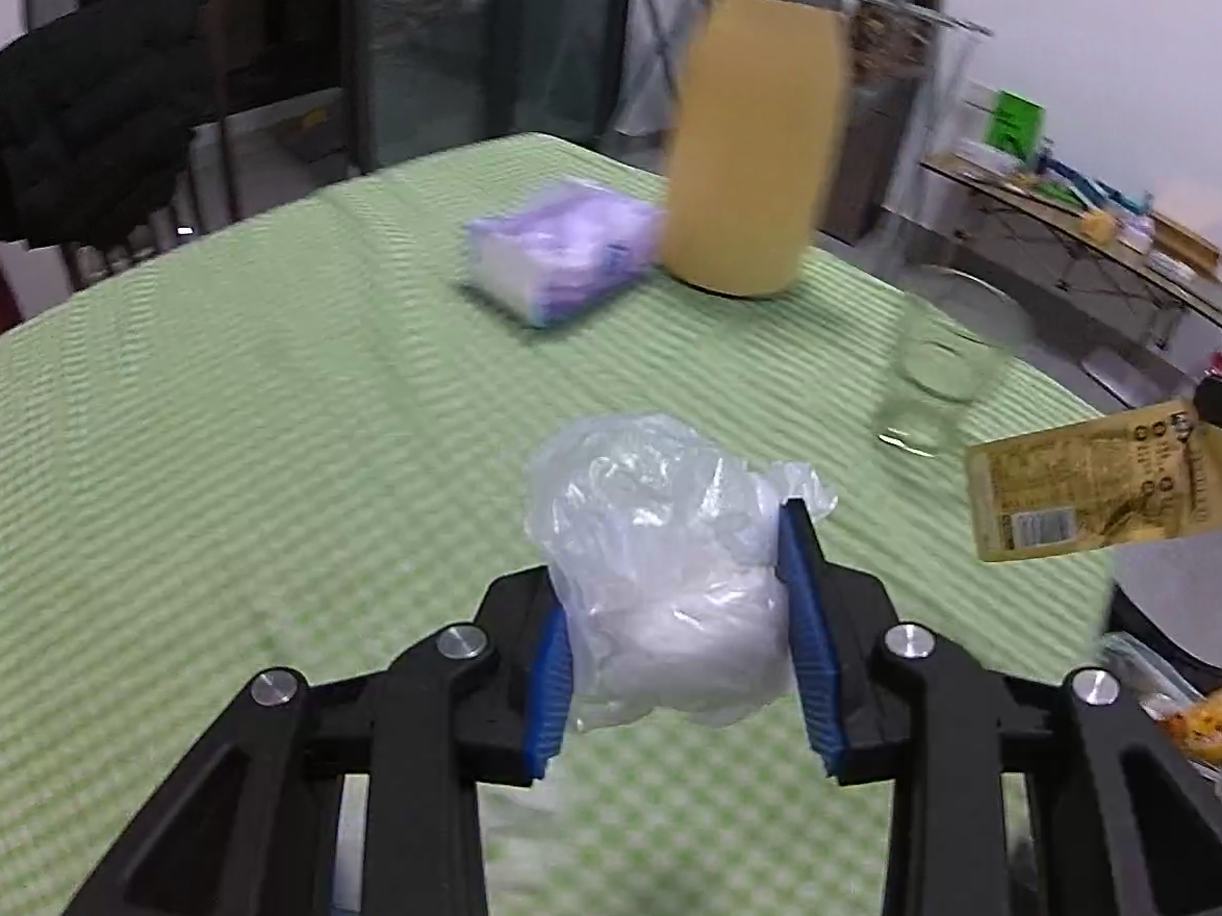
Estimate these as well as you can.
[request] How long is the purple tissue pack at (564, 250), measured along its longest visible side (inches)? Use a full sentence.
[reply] In the real world, the longest dimension of the purple tissue pack at (564, 250) is about 6.2 in.
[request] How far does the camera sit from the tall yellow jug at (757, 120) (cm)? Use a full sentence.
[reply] From where the picture was taken, the tall yellow jug at (757, 120) is about 44.9 cm away.
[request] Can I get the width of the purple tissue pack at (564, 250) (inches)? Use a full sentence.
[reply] The real width of the purple tissue pack at (564, 250) is roughly 3.8 in.
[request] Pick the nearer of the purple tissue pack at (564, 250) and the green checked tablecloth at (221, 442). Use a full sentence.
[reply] Between the purple tissue pack at (564, 250) and the green checked tablecloth at (221, 442), the one more in the foreground is the green checked tablecloth.
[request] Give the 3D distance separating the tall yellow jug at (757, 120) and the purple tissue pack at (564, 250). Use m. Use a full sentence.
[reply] The distance from the tall yellow jug at (757, 120) to the purple tissue pack at (564, 250) is 0.171 m.
